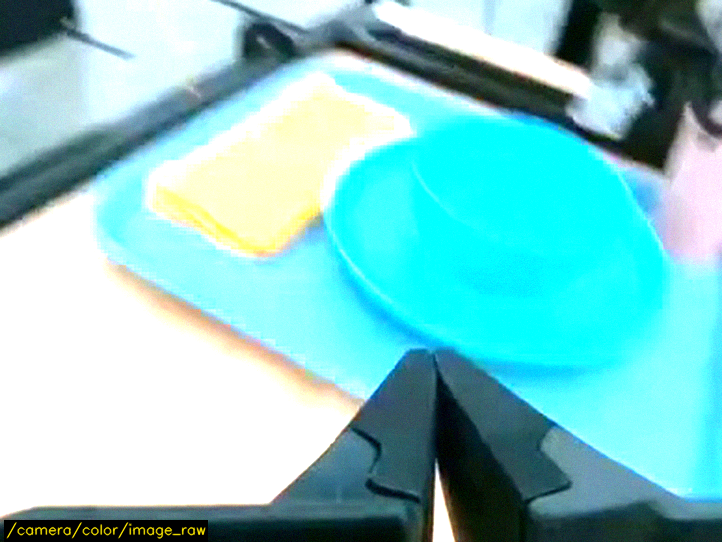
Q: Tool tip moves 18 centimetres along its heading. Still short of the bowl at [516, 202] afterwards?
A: Yes
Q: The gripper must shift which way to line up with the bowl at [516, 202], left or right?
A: Right
